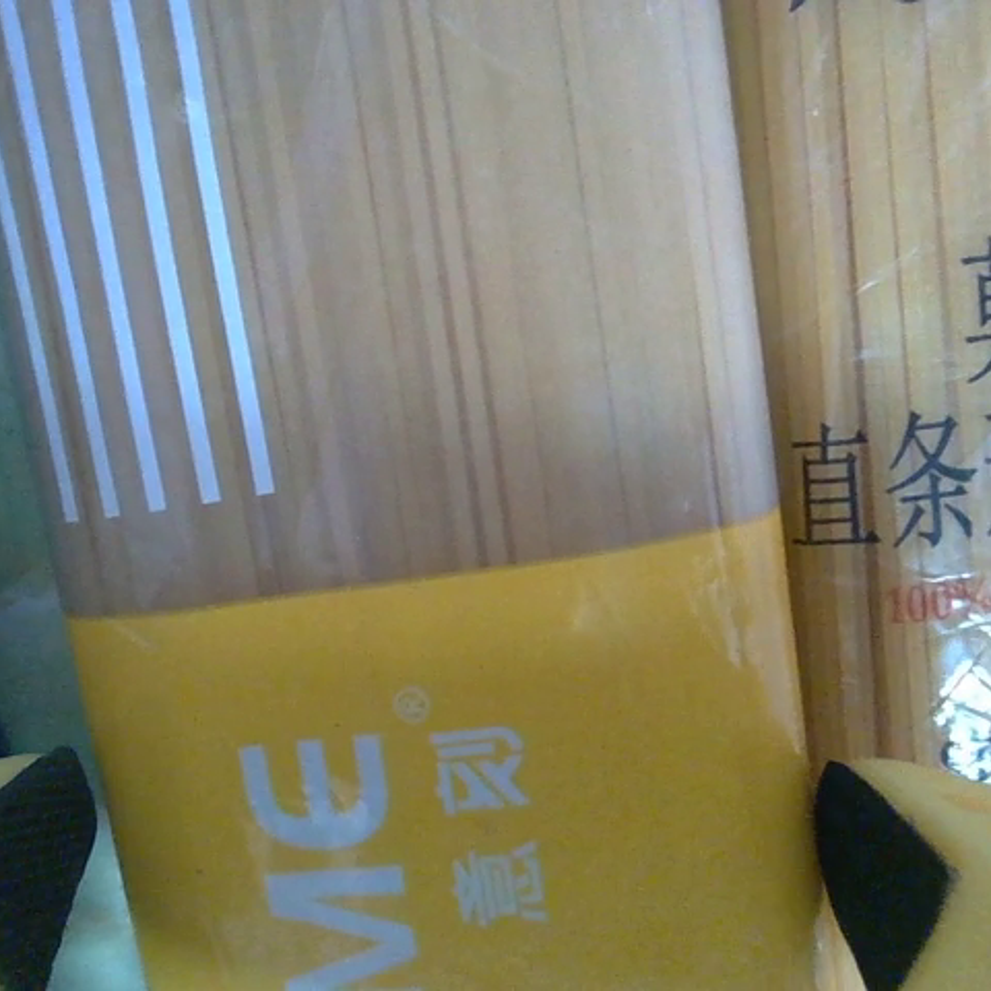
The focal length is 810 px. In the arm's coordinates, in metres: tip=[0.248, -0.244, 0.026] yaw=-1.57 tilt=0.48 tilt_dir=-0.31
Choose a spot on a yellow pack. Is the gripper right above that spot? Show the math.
Yellow pack: at (442, 682)
Going straight down, the gripper lands at: (451, 748)
Offset right in the picture ≈ -0.004 m
Offset up in the picture ≈ 0.014 m
Picture right, in the arm's axes = (cos(yaw), sin(yaw)) = (cos(-1.57), sin(-1.57)) = (0.001, -1.000)
Picture up, in the arm's axes = (-sin(yaw), cos(yaw)) = (1.000, 0.001)
Move = offset right × picture right + offset up × picture up = -0.004 × (0.001, -1.000) + 0.014 × (1.000, 0.001) = (0.014, 0.004) m
New position = tip + move = (0.248, -0.244) + (0.014, 0.004) = (0.262, -0.240) m
Distance to move = √(0.014² + 0.004²) = 0.015 m
Lined up (within 0.02 m)? 0.015 < 0.02, so yes
